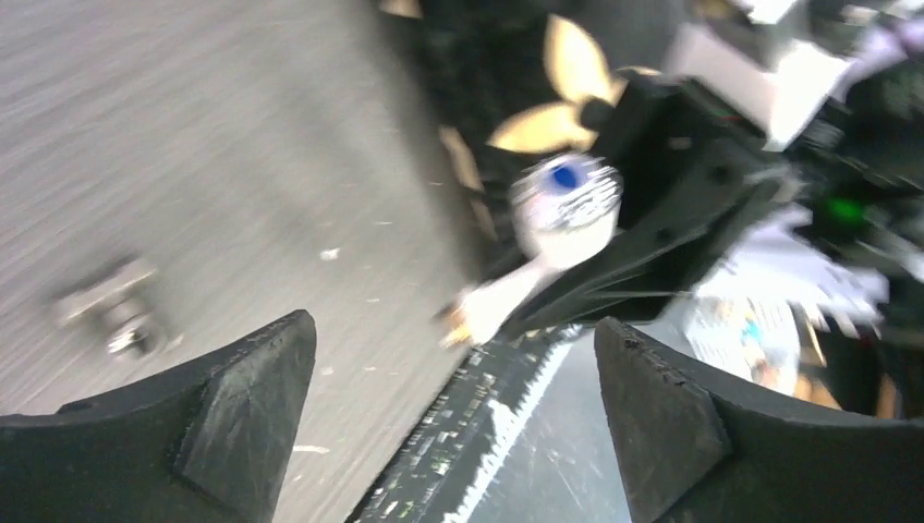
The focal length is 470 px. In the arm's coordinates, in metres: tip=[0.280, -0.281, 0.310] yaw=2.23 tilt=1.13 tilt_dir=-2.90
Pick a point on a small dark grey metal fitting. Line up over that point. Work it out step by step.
Small dark grey metal fitting: at (116, 315)
Where the gripper would land: (218, 314)
Error right in the picture ≈ -0.068 m
Error up in the picture ≈ -0.001 m
Picture right, in the arm's axes = (cos(yaw), sin(yaw)) = (cos(2.23), sin(2.23)) = (-0.612, 0.790)
Picture up, in the arm's axes = (-sin(yaw), cos(yaw)) = (-0.790, -0.612)
Move = error right * picture right + error up * picture up = -0.068 * (-0.612, 0.790) + (-0.001) * (-0.790, -0.612) = (0.042, -0.053) m
New position = tip + move = (0.280, -0.281) + (0.042, -0.053) = (0.322, -0.334) m
Distance to move = sqrt(0.042^2 + (-0.053)^2) = 0.068 m
Lined up to begin with (within 0.02 m)? 0.068 >= 0.02, so no
